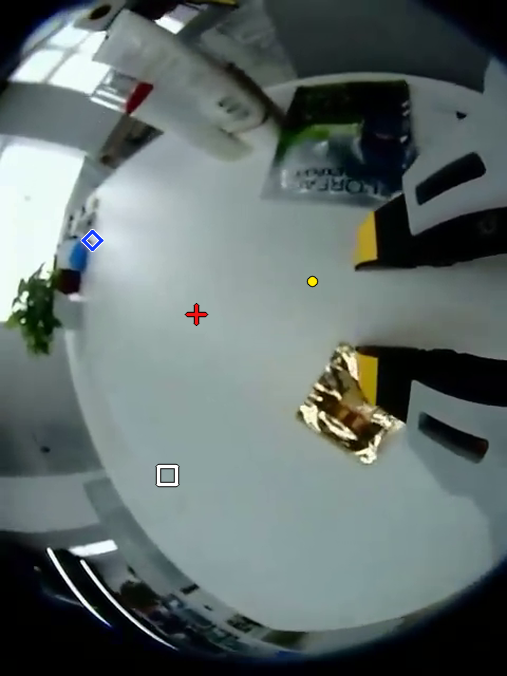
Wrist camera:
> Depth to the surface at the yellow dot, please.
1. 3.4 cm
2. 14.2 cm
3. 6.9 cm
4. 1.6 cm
2
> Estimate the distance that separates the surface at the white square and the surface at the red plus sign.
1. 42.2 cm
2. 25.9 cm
2
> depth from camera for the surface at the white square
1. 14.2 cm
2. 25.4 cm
2
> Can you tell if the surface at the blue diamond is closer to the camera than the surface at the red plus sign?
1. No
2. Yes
1
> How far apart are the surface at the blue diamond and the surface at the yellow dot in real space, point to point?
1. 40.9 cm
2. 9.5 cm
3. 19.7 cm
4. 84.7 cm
4
